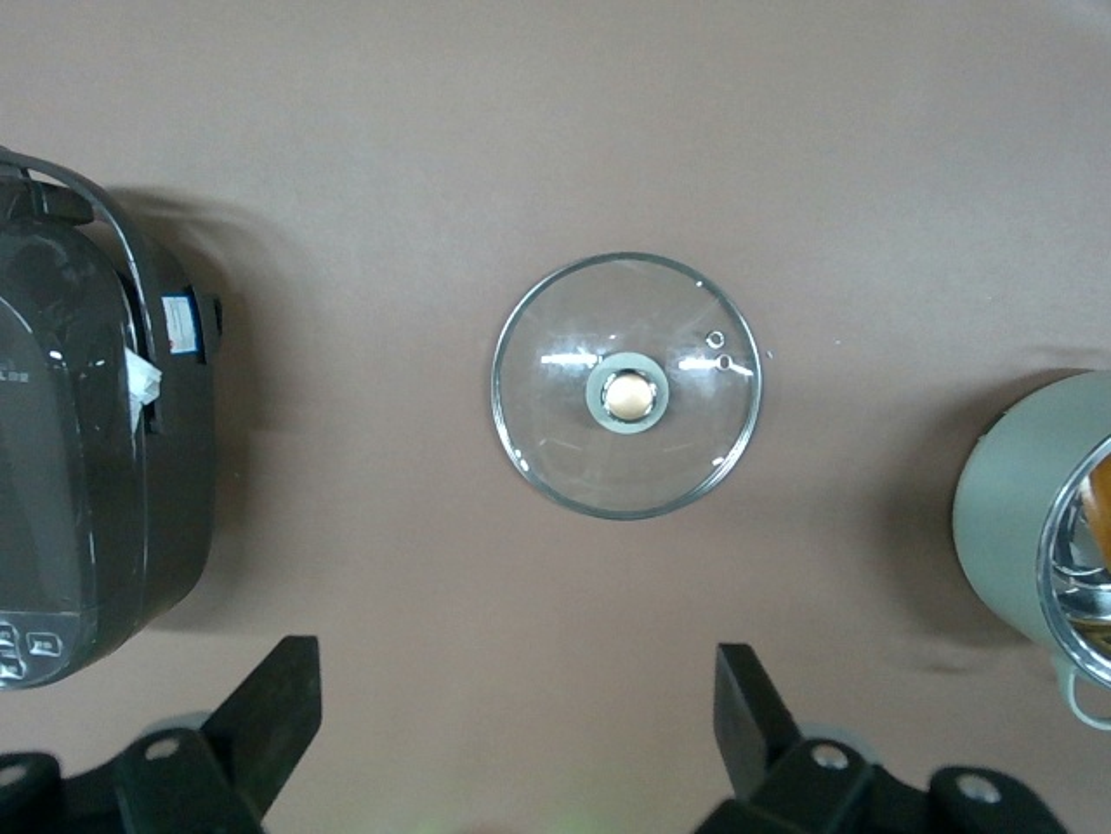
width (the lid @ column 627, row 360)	9.4 in
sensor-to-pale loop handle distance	20.9 in
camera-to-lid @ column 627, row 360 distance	22.3 in
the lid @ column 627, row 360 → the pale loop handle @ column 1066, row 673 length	16.9 in
